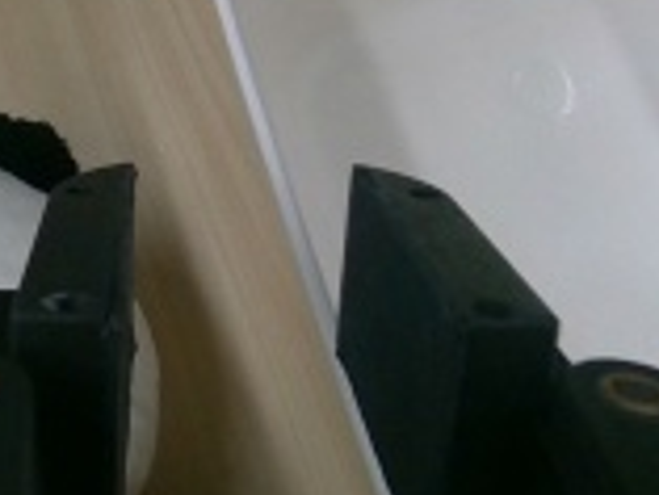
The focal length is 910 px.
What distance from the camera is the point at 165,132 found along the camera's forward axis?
0.28 meters

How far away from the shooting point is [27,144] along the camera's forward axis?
20.9 cm

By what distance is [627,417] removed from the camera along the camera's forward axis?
0.07 metres

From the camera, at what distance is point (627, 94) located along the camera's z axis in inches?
10.57

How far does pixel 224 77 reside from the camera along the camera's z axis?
28.1cm

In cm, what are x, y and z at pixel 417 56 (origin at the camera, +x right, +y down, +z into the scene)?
(2.4, -5.6, 27.0)

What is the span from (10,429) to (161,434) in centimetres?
20.3

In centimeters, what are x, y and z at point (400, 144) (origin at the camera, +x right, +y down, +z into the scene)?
(1.9, -2.9, 26.5)

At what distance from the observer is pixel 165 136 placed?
0.28 m

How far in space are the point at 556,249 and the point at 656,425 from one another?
19.5 cm

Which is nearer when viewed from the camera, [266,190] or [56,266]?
[56,266]

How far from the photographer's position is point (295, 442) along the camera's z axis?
10.27 inches

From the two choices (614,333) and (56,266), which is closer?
(56,266)

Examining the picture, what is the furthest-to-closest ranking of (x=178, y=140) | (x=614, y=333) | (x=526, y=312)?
(x=178, y=140), (x=614, y=333), (x=526, y=312)

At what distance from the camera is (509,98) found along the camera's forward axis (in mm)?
270

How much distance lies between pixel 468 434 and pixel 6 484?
37 mm

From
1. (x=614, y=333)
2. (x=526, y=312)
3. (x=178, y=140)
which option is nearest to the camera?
(x=526, y=312)

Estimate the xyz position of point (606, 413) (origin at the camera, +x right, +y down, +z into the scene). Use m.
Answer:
(0.019, 0.012, 0.071)

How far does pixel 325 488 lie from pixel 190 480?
0.121ft

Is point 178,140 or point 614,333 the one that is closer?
point 614,333

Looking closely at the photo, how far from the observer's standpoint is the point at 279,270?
27.0cm

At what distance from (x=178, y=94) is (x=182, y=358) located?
0.08 meters

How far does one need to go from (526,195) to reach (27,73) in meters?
0.15
